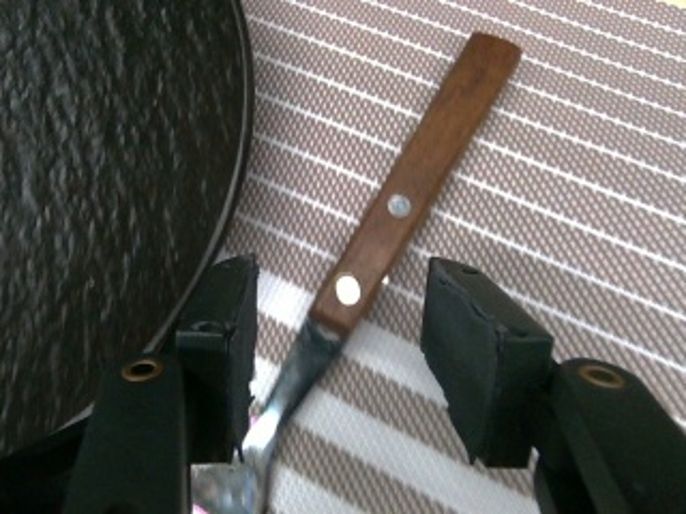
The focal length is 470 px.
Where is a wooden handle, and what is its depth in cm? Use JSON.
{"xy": [476, 78], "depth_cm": 13.4}
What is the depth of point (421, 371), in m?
0.129
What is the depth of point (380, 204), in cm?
13.0
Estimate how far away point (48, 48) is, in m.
0.152
